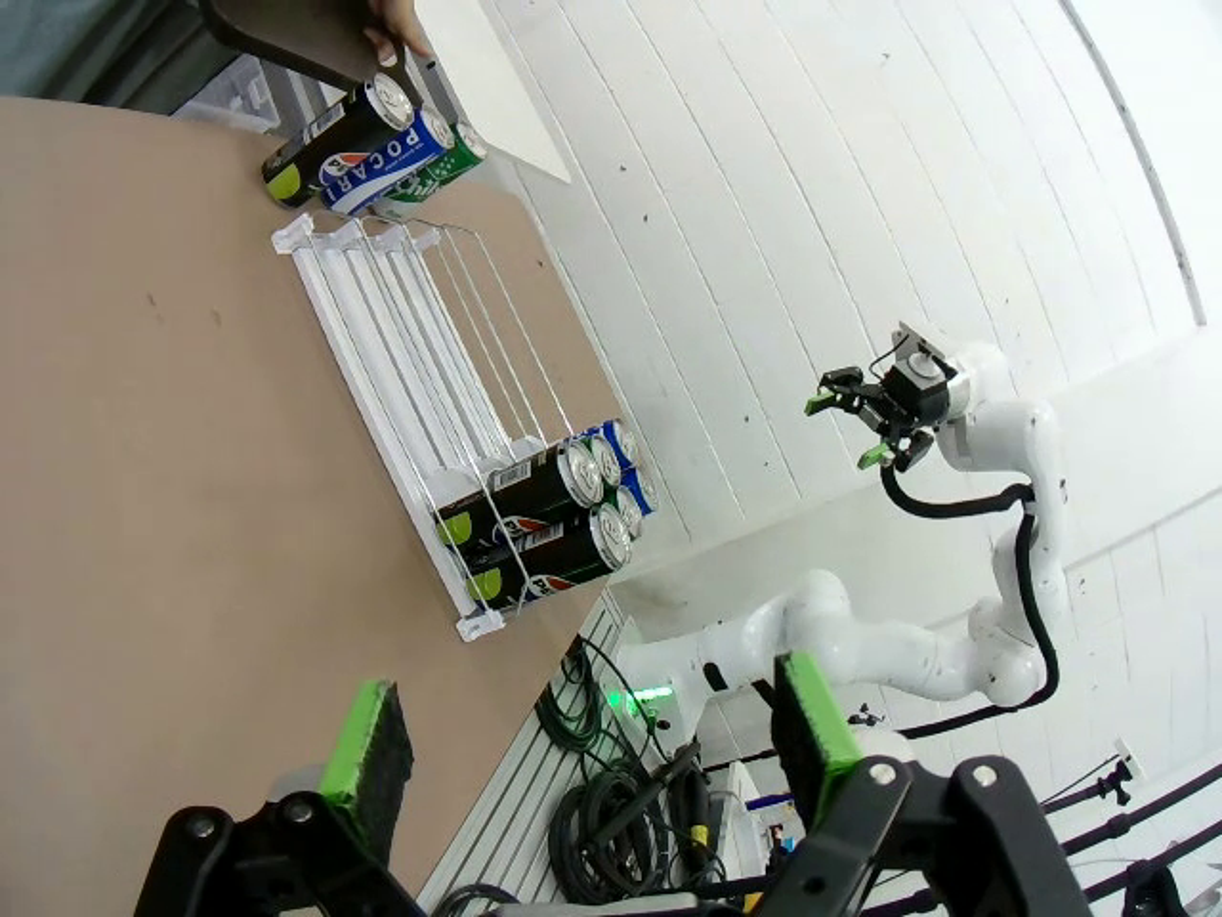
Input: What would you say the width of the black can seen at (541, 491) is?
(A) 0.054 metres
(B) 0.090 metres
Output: A
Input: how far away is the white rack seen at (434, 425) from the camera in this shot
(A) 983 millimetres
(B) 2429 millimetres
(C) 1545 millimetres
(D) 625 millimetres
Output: D
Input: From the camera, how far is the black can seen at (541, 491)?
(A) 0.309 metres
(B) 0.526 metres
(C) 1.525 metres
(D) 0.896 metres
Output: B
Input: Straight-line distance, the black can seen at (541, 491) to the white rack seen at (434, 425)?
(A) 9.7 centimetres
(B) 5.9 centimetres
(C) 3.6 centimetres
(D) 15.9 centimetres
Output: D
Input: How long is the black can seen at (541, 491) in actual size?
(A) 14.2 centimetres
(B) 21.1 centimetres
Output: A
